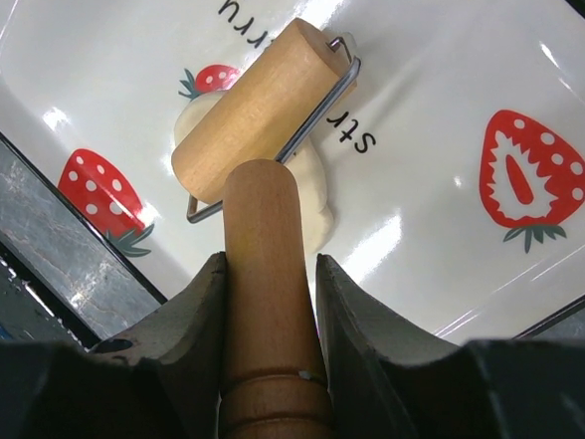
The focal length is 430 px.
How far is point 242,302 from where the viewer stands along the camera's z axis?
0.120 m

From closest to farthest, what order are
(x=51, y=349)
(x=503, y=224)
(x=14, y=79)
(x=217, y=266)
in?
(x=51, y=349) → (x=217, y=266) → (x=503, y=224) → (x=14, y=79)

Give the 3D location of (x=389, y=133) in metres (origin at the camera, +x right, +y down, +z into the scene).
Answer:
(0.049, -0.043, 0.217)

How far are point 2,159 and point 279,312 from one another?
0.284m

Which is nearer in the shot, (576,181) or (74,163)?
(576,181)

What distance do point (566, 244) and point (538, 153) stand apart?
4.7 cm

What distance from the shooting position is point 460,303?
235 mm

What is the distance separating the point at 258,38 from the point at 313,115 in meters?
0.066

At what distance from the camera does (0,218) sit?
32.0 cm

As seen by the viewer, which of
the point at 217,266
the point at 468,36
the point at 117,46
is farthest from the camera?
the point at 117,46

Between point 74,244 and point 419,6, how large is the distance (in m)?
0.269

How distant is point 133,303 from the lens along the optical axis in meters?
0.307

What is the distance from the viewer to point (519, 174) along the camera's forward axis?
0.205 metres

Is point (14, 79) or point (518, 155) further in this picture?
point (14, 79)

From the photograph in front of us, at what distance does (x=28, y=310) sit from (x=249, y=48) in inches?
10.91

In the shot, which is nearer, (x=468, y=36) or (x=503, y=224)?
(x=468, y=36)

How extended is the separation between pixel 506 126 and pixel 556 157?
1.03 inches

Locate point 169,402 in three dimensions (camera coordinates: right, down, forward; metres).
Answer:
(-0.019, 0.028, 0.064)

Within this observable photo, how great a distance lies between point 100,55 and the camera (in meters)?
0.248

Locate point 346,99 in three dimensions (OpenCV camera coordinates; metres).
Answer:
(0.027, -0.061, 0.216)

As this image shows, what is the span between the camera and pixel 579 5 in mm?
178

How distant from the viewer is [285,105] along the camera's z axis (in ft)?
0.596

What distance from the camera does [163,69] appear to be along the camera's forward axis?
0.239 meters
